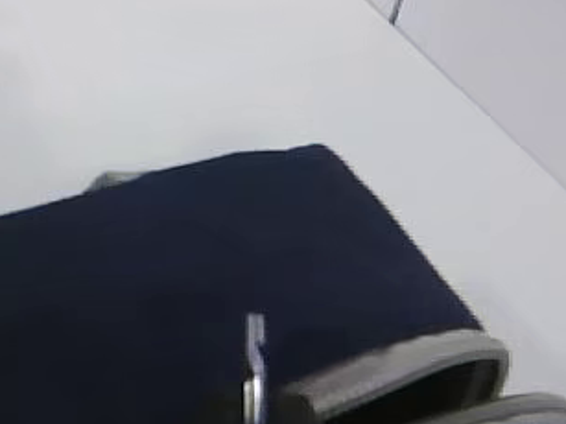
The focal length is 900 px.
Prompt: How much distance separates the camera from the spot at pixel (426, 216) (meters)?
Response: Looks like 0.506 m.

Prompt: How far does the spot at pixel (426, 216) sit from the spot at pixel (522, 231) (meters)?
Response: About 0.055 m, straight-line.

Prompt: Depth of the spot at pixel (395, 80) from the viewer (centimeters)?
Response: About 58.7 cm from the camera.

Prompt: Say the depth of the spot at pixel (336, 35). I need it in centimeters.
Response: The depth is 61.0 cm.

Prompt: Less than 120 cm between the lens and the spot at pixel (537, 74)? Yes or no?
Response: yes

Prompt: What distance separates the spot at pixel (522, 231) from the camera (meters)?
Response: 0.511 m.

